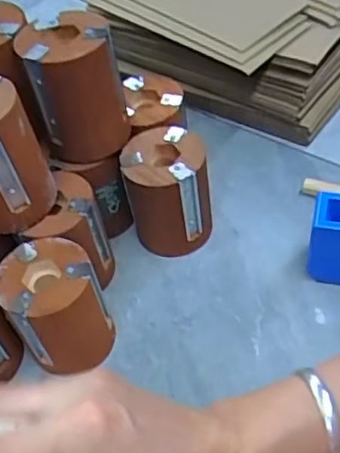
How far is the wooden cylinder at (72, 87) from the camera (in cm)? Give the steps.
Edges: (60, 13), (111, 156)
Real size ≈ 13.2 cm
Size in pixels = sqrt((111 - 60)^2 + (156 - 13)^2) = 152 px
Focal length ≈ 580 px
Depth = focal length * real size / size in pixels = 580 * 13.2 / 152 = 50.4 cm
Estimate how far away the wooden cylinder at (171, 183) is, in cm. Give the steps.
Edges: (157, 127), (179, 257)
Real size ≈ 12.7 cm
Size in pixels = sqrt((179 - 157)^2 + (257 - 127)^2) = 132 px
Depth = focal length * real size / size in pixels = 580 * 12.7 / 132 = 55.8 cm
